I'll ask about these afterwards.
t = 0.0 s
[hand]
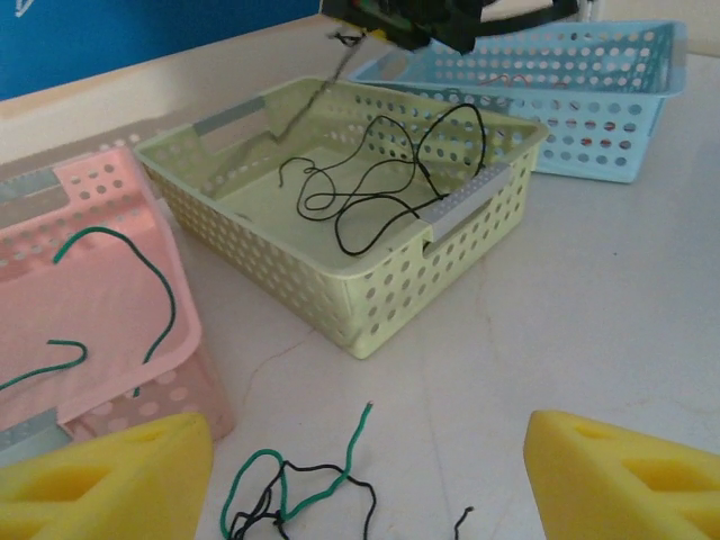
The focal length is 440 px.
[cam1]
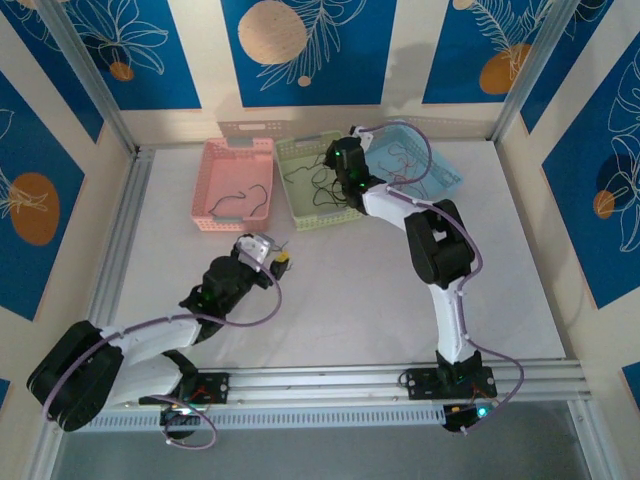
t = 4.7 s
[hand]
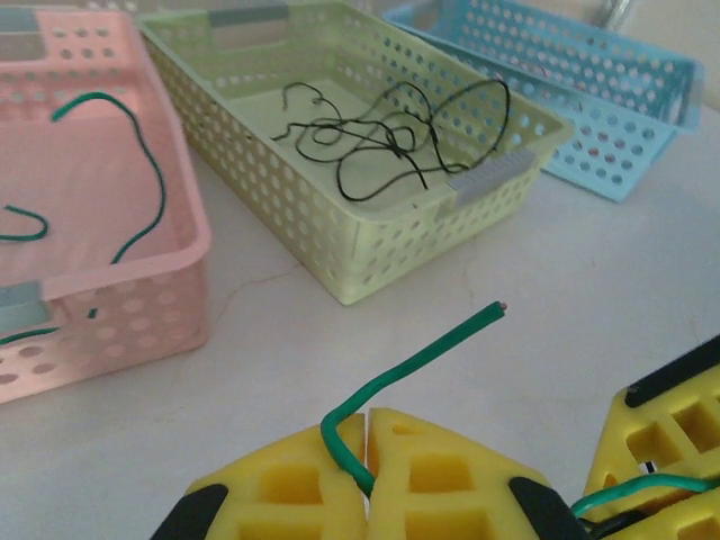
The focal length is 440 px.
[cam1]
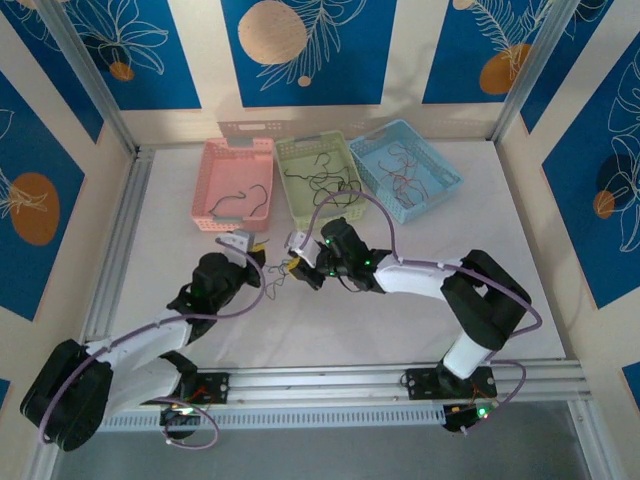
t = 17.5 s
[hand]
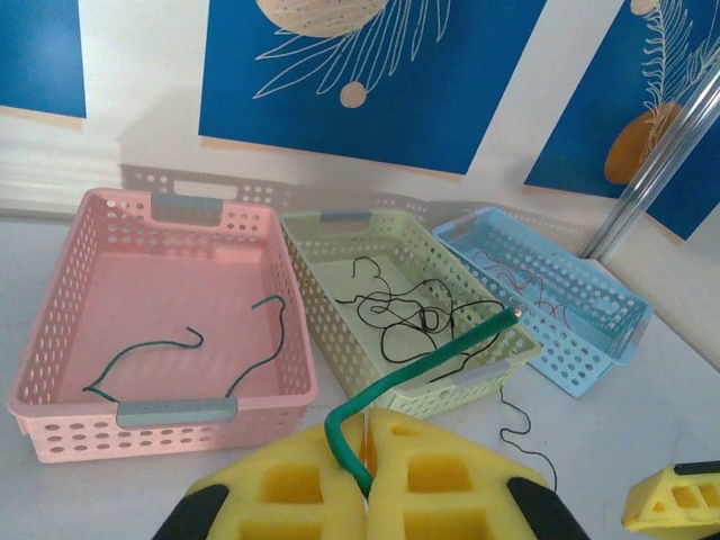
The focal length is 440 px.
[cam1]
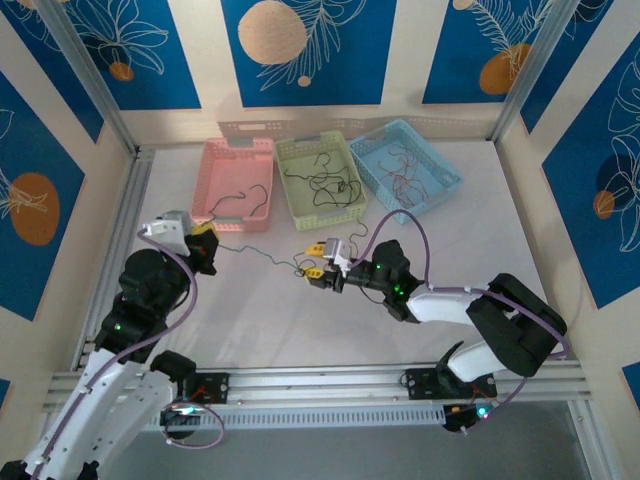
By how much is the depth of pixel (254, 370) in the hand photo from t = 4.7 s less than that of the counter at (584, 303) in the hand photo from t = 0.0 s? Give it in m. 0.05 m
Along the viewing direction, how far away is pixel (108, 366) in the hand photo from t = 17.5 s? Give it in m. 0.40 m
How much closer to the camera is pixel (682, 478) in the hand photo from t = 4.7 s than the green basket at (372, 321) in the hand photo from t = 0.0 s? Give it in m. 0.16 m
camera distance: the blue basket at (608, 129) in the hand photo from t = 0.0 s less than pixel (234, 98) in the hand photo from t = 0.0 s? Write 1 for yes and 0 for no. 1
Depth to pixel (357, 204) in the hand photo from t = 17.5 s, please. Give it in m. 0.70 m
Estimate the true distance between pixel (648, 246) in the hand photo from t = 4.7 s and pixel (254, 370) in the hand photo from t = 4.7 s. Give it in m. 0.34 m
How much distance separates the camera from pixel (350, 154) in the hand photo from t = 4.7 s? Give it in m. 0.37 m
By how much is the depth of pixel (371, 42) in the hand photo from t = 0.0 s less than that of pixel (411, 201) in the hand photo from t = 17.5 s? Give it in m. 0.16 m
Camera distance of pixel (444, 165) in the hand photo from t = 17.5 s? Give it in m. 0.70 m
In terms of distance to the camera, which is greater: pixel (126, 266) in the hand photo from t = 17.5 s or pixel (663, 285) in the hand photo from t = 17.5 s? pixel (663, 285) in the hand photo from t = 17.5 s
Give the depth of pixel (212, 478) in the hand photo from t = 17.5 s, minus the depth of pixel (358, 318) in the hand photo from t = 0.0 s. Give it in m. -0.19 m
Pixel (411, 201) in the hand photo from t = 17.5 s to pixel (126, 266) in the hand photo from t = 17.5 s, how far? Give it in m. 0.43 m
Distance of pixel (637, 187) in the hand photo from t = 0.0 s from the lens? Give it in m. 0.38 m
